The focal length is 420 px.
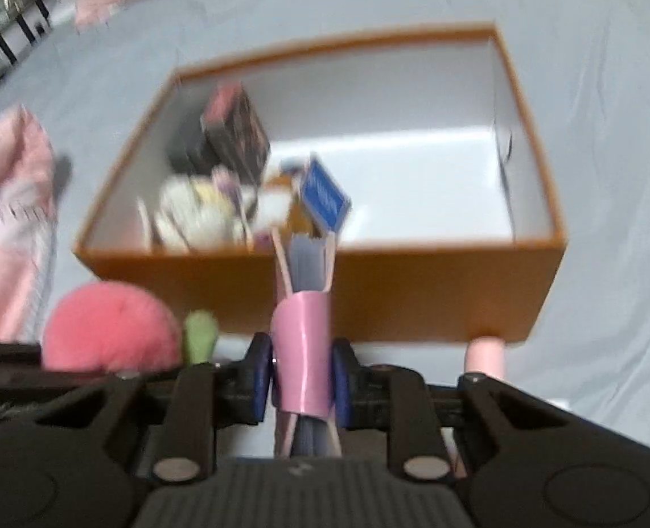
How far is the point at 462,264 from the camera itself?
19.6 centimetres

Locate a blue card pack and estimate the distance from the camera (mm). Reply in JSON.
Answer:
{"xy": [323, 198], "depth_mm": 323}

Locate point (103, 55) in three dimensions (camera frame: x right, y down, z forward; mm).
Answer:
(-473, -446, 745)

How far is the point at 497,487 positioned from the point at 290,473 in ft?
0.099

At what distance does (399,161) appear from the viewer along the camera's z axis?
1.260 feet

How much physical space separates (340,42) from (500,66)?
0.132 m

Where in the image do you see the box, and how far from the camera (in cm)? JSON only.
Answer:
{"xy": [423, 288], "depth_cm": 22.1}

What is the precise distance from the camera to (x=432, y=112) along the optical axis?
1.210 ft

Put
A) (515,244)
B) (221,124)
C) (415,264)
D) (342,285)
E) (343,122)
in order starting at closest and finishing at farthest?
(515,244) → (415,264) → (342,285) → (221,124) → (343,122)

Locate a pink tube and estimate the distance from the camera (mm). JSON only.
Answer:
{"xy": [486, 354], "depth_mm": 252}

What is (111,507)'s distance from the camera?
45mm

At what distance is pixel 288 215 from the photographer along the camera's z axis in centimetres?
30.3

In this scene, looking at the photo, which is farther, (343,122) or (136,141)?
(343,122)

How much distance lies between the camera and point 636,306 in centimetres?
25.9

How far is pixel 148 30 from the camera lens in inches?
29.53

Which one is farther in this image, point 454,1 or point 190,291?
point 454,1

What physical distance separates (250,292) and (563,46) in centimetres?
49.5

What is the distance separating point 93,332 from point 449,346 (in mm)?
222

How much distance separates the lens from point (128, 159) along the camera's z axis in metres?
0.310

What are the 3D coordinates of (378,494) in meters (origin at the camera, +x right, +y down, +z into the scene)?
(0.007, 0.031, 0.051)

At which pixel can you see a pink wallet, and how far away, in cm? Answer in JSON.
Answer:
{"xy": [300, 346], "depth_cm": 12.7}
